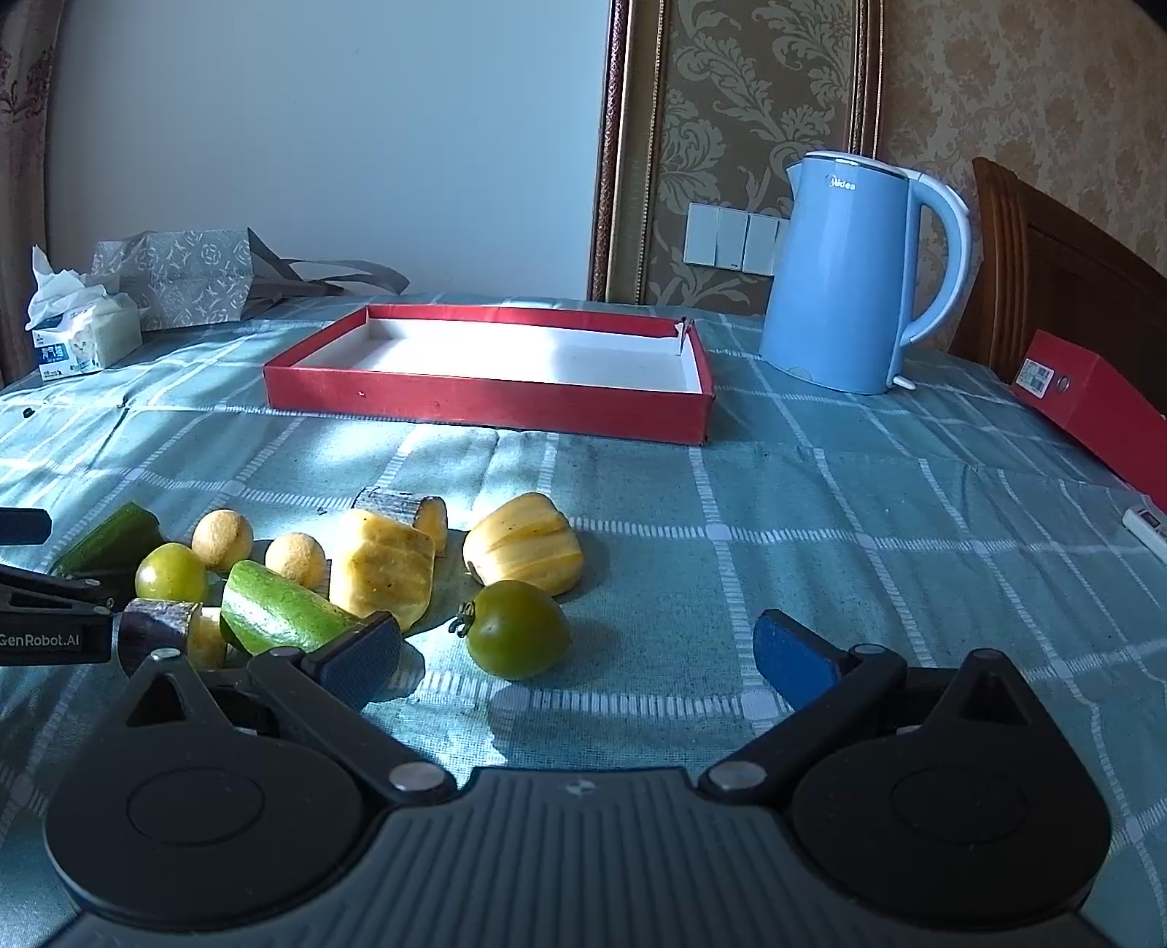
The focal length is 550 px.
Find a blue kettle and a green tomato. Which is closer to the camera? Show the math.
Blue kettle: pixel (840, 327), depth ≈ 46.0 cm
Green tomato: pixel (516, 630), depth ≈ 17.3 cm
Depths: 17.3 < 46.0
Closer to the camera: green tomato
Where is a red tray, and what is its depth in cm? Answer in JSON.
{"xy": [565, 393], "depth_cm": 33.4}
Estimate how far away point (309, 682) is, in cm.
7.5
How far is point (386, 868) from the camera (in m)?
0.040
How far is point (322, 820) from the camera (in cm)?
4.5
